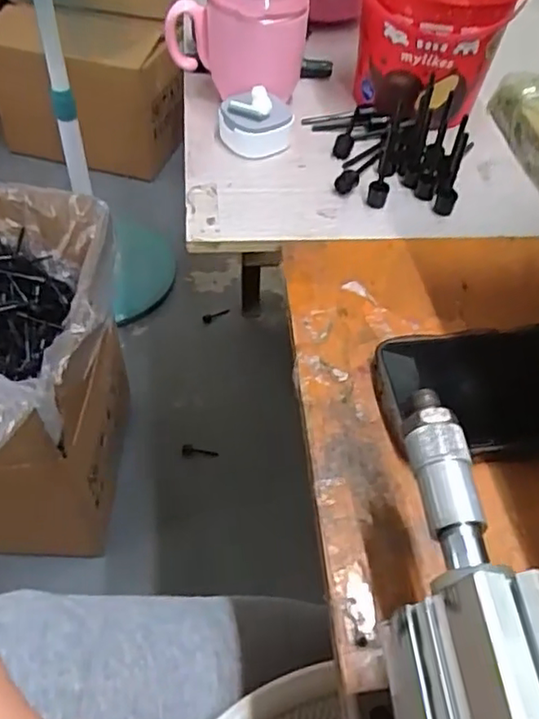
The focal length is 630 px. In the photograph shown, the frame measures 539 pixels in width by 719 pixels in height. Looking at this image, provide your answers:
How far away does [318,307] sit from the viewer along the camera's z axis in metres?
0.393

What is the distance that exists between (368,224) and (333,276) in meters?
0.064

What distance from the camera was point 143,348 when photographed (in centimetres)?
130.3

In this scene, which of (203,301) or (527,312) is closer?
(527,312)

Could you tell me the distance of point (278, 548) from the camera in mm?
1035

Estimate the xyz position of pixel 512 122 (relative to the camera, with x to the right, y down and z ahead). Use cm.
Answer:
(12.3, -12.0, 31.1)

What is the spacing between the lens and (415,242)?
43.4cm

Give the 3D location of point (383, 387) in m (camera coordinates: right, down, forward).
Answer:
(0.063, 0.015, 0.347)

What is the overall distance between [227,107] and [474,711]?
0.429 meters

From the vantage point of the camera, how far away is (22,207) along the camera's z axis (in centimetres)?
86.6

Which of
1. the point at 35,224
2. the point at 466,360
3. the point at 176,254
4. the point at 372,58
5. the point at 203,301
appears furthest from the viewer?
the point at 176,254

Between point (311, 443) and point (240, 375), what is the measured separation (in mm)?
884

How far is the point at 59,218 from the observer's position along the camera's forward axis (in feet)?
2.834

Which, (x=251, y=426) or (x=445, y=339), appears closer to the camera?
(x=445, y=339)

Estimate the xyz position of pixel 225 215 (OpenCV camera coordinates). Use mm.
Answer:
(-32, -104, 450)

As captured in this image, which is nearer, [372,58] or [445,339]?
[445,339]

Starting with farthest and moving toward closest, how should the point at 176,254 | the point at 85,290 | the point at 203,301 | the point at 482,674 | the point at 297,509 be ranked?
the point at 176,254, the point at 203,301, the point at 297,509, the point at 85,290, the point at 482,674

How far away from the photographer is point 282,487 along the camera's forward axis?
3.491ft

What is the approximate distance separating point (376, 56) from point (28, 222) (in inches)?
22.48

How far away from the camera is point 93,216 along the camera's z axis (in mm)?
842

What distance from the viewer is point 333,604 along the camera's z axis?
286 millimetres

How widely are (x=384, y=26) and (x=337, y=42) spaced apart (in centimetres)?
17.5

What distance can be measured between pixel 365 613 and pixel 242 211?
0.283 meters
